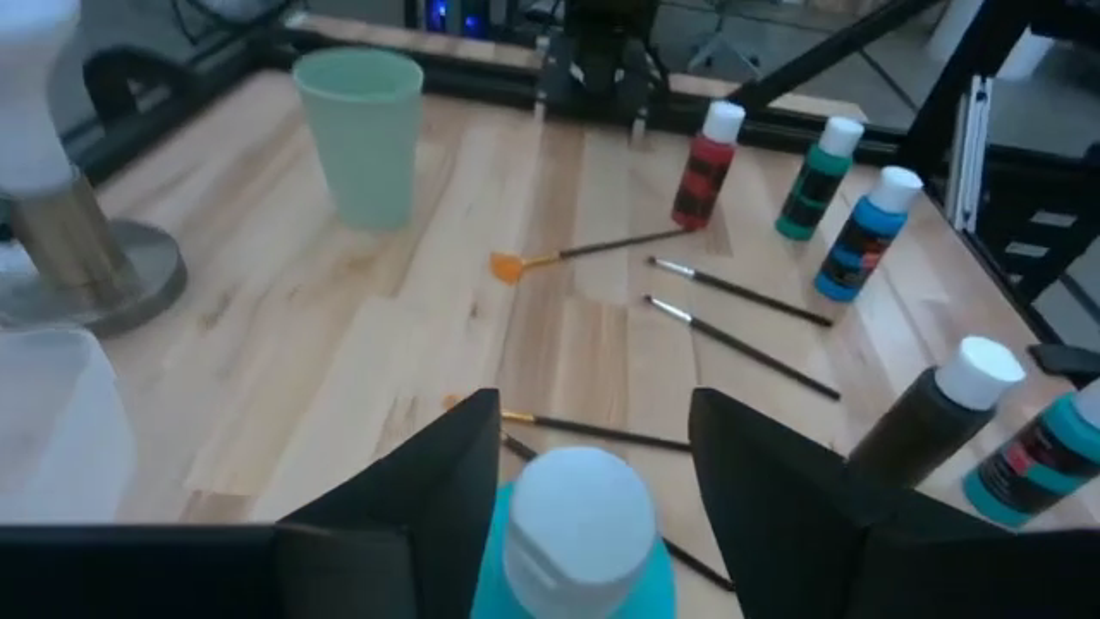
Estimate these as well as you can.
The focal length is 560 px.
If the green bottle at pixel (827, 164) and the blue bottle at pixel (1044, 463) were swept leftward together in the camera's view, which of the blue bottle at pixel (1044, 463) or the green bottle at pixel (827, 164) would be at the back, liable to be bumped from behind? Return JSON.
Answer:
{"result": "the blue bottle"}
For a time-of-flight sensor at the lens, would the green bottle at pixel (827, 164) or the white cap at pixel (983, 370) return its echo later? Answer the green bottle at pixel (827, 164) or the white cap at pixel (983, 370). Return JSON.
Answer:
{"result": "the green bottle"}
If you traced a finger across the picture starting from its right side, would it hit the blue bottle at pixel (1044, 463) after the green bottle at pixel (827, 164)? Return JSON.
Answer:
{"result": "no"}
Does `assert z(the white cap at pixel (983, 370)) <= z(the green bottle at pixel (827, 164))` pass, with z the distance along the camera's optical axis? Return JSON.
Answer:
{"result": "yes"}
